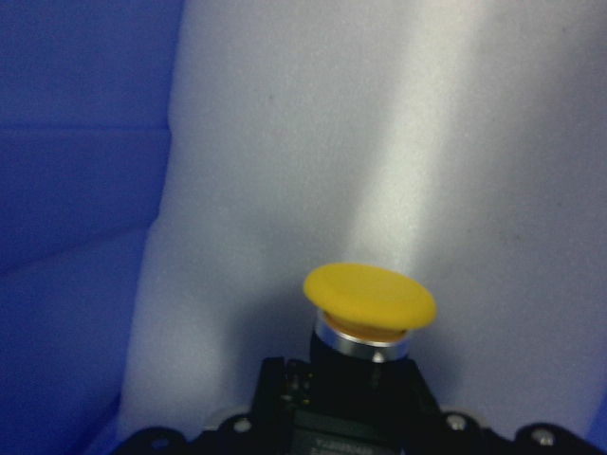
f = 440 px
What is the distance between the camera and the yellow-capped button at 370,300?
The depth of the yellow-capped button at 370,300 is 131 millimetres.

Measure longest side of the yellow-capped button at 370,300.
Tip to tip, the yellow-capped button at 370,300 measures about 43 millimetres.

